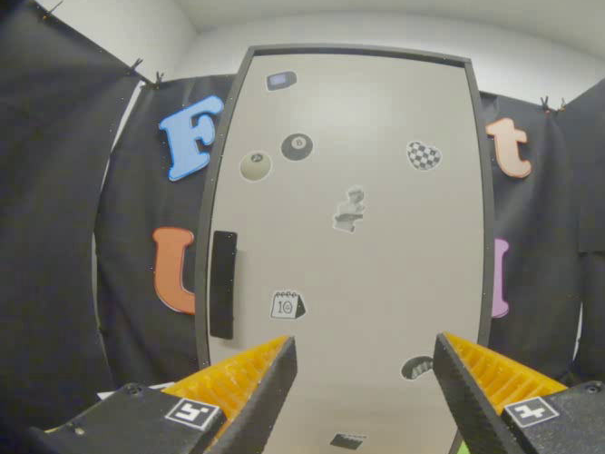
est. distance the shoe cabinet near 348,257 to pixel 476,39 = 2347 millimeters.
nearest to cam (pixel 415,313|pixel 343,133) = Pixel 415,313.
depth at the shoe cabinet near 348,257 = 396 millimeters.
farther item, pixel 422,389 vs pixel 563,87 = Pixel 563,87.
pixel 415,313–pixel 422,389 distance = 141 millimeters.
